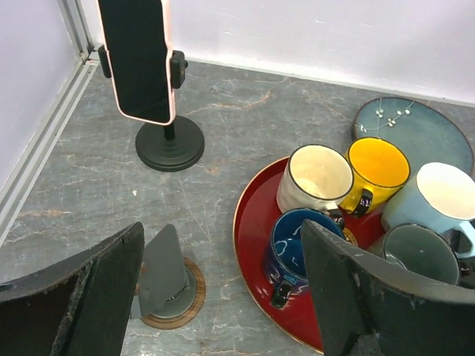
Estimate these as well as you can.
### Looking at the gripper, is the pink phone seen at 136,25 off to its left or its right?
left

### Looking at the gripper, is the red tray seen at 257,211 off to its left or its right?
right

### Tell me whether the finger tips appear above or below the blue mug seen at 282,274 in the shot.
above

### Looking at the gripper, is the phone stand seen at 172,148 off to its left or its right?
left

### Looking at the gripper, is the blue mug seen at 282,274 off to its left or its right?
right

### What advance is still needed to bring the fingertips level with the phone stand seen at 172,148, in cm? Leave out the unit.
28.5

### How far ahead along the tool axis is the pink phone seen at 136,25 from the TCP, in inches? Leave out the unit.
9.6

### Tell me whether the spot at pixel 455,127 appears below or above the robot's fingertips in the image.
above

